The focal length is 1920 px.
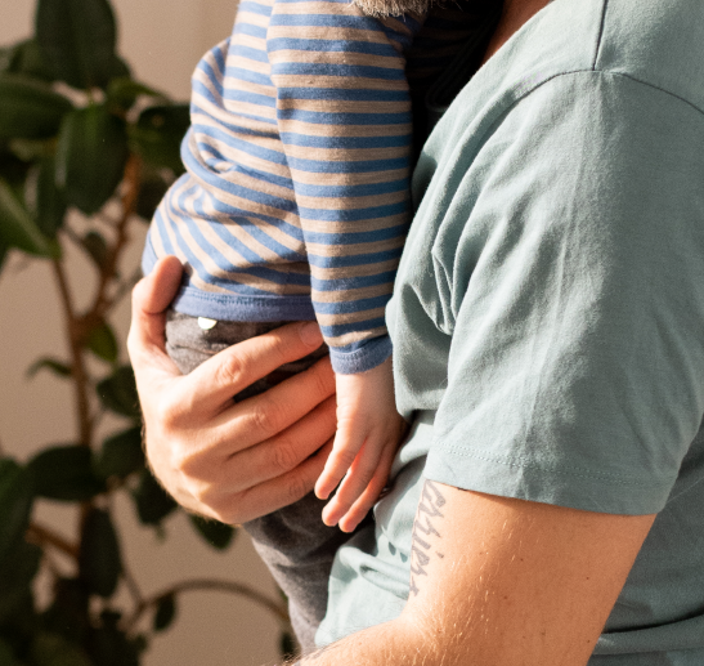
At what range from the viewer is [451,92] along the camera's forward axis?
1213 mm

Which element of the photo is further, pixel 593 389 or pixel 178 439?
pixel 178 439

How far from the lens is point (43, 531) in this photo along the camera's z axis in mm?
2819

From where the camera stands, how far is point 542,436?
918mm

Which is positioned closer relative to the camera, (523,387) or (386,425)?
(523,387)

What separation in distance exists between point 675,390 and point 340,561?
389mm

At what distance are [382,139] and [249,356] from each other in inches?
8.3

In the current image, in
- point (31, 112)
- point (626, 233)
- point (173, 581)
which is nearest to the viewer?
point (626, 233)

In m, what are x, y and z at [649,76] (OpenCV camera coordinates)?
(0.14, -0.12, 0.90)

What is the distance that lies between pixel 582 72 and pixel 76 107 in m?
1.58

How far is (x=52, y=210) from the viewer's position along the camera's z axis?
2.43m

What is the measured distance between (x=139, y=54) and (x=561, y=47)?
2.62m

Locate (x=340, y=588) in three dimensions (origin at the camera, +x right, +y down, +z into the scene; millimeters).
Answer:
(-8, 161, 1244)

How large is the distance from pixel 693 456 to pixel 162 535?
71.2 inches

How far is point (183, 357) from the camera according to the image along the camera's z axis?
141 cm

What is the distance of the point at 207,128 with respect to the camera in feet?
4.61

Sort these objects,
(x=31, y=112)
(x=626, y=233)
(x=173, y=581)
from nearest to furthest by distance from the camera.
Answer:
(x=626, y=233) → (x=31, y=112) → (x=173, y=581)

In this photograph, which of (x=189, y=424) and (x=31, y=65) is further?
(x=31, y=65)

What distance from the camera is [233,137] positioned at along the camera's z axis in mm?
1362

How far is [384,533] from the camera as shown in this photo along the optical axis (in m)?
1.20

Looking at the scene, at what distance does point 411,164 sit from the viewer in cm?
123

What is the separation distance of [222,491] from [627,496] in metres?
0.47

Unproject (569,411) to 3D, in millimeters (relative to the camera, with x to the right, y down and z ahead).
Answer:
(100, 36, 913)
